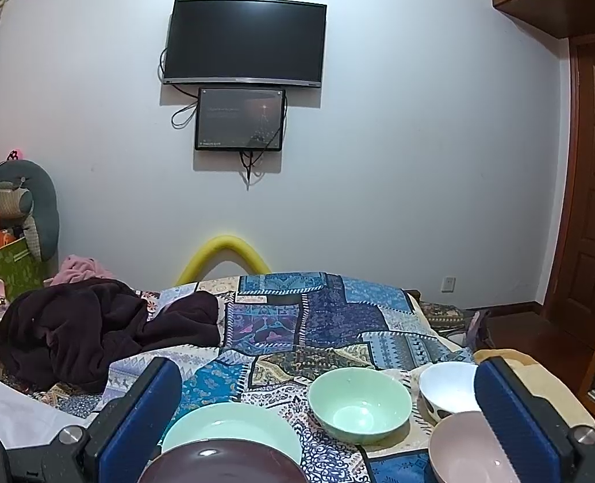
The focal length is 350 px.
Prompt: How far from the surface at 200,127 is the surface at 268,24, in metres? Digits only.
Response: 0.6

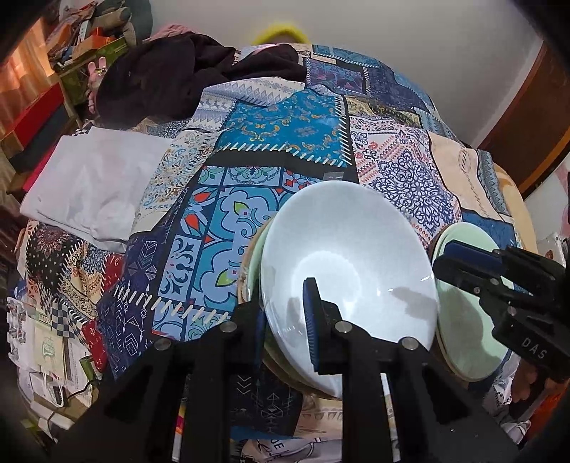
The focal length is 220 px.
Prompt: How far from the surface at 142,302 is the surface at 382,254, in metres? Digits only.
Response: 0.2

